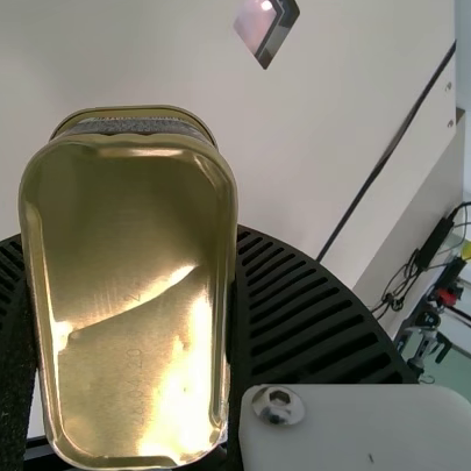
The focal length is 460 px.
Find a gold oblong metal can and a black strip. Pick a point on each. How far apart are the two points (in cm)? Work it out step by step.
Gold oblong metal can: pixel (129, 191), depth ~ 9.9 cm
Black strip: pixel (450, 55), depth ~ 62.4 cm
Offset across the image ~ 46.4 cm
Depth offset = 62.4 - 9.9 = 52.5 cm
Total distance = sqrt(offset across the image**2 + depth offset**2) = sqrt(46.4**2 + 52.5**2) = 70.1 cm
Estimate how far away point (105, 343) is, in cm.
11.1
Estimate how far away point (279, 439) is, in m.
0.062
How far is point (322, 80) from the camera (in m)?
0.417
